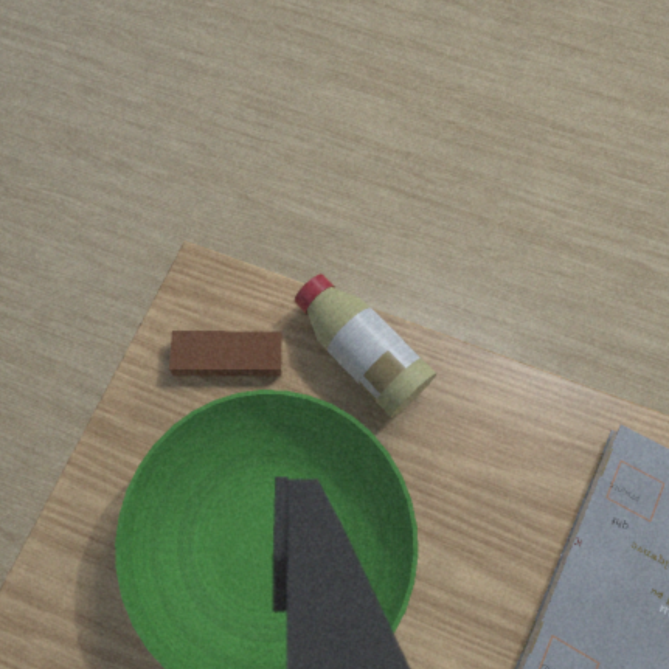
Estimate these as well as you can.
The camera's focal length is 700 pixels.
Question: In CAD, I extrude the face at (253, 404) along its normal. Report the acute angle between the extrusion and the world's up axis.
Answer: Roughly 64°.

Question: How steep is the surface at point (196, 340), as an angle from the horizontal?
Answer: Roughly 0°.

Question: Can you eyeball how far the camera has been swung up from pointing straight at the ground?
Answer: Roughly 22°.

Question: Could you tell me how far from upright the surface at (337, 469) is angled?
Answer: Roughly 54°.

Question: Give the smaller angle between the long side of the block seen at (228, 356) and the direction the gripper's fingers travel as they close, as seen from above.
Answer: Roughly 0°.

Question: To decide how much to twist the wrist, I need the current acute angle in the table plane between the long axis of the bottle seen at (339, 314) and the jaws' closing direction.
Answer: Roughly 48°.

